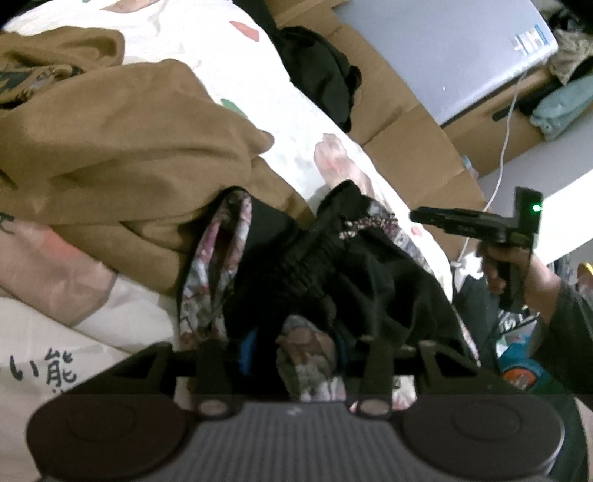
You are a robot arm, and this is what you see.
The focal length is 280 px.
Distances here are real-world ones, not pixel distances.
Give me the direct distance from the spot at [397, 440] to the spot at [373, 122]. 29.3 inches
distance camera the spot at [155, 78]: 5.4 inches
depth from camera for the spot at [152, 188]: 5.6 inches
